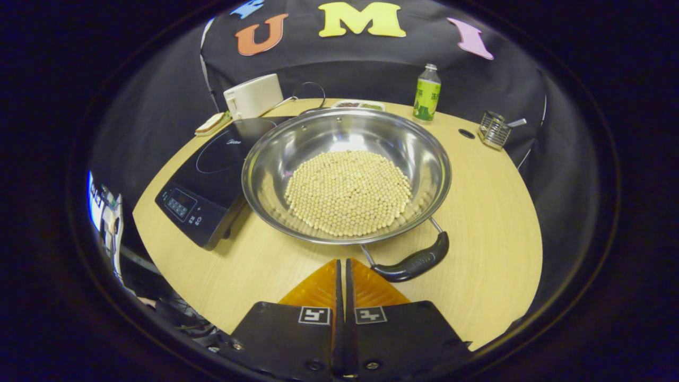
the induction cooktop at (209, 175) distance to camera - 0.229 m
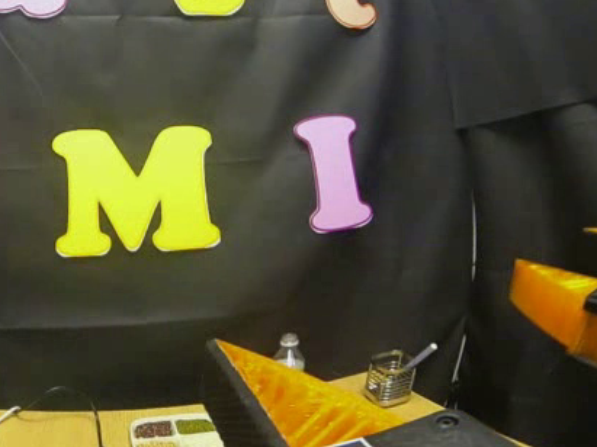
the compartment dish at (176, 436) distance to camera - 0.702 m
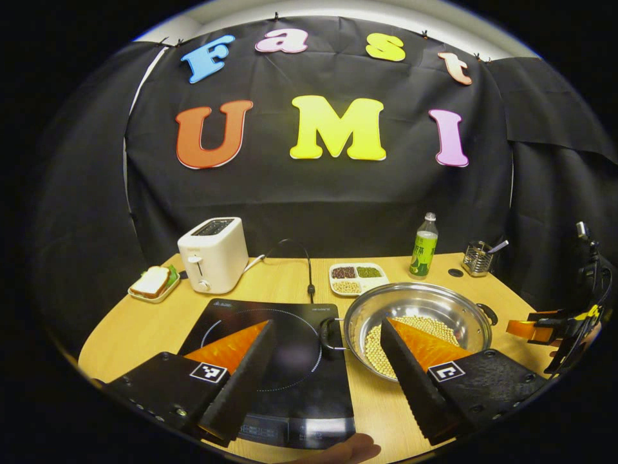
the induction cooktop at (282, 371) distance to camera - 0.219 m
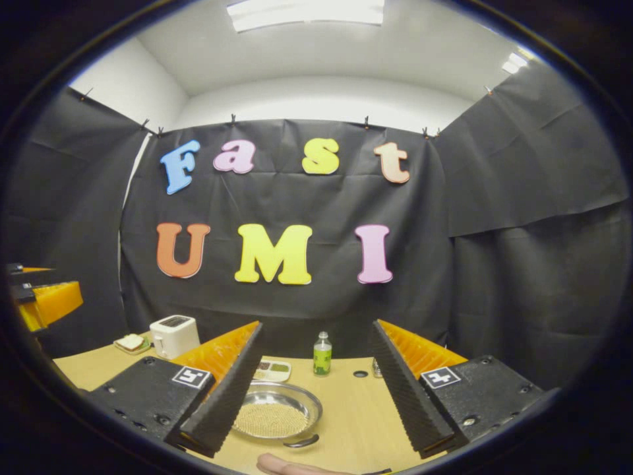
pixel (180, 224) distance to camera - 0.907 m
